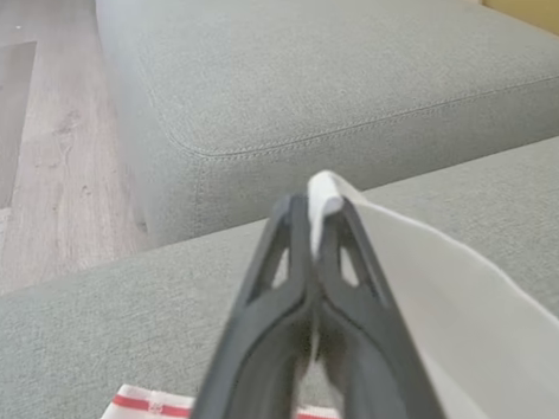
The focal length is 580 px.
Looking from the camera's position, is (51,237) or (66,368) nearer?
(66,368)

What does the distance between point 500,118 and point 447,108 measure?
0.067 metres

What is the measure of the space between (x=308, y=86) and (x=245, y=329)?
1.851 ft

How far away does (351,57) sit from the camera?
0.664 metres

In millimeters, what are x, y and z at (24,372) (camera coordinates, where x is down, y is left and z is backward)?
(80, 126, -297)

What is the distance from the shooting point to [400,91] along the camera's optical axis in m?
0.609

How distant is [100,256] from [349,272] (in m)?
0.964

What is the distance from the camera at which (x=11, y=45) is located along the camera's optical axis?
84.37 inches

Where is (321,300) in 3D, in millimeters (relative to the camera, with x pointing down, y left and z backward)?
(13, -6, -82)

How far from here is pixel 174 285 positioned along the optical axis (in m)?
0.343

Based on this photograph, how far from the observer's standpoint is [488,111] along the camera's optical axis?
0.614m

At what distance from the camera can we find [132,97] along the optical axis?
76.3cm

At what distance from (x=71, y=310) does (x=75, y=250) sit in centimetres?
72.2

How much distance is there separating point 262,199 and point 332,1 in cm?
42.2

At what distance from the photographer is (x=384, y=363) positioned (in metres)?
0.070

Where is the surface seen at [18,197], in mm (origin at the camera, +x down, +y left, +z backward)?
(-27, 528, -1197)

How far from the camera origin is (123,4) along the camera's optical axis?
42.81 inches

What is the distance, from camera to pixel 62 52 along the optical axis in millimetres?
2009

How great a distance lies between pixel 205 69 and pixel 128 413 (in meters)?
0.526
